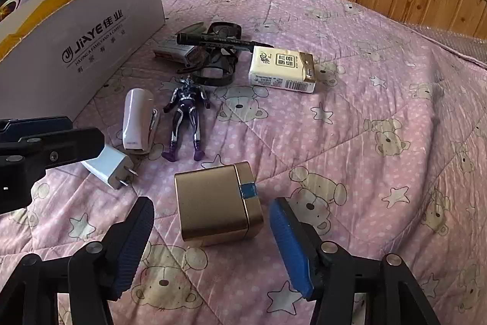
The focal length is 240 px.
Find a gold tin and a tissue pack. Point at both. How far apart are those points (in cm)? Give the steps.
Gold tin: pixel (217, 204), depth: about 14.8 cm
Tissue pack: pixel (282, 71), depth: about 24.4 cm
Gap across the image: about 13.9 cm
Depth gap = 24.4 - 14.8 = 9.6 cm
Straight-line distance = sqrt(gap across the image^2 + depth gap^2) = sqrt(13.9^2 + 9.6^2) = 16.9 cm
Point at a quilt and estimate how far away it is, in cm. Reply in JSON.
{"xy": [383, 187], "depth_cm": 18.1}
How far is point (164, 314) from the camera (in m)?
0.137
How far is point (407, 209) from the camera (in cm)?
15.6
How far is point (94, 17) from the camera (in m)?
0.223
